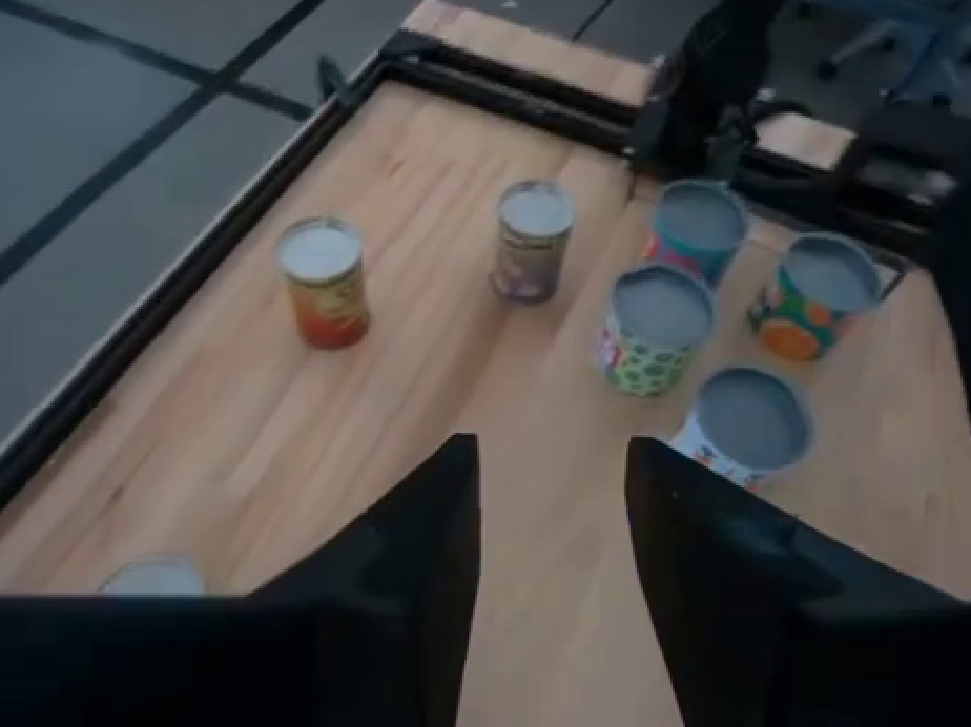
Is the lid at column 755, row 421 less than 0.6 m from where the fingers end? yes
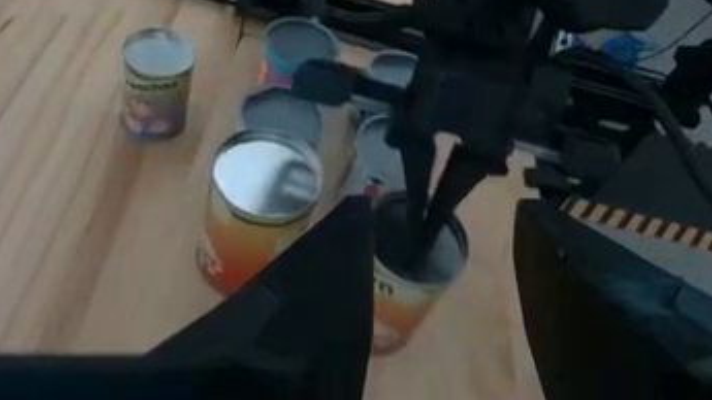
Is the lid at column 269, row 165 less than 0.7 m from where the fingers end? yes
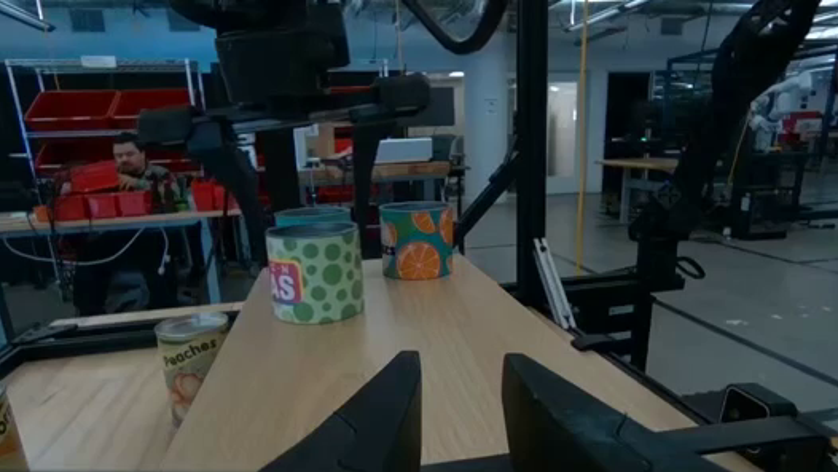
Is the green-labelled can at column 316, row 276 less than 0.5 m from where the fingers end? yes
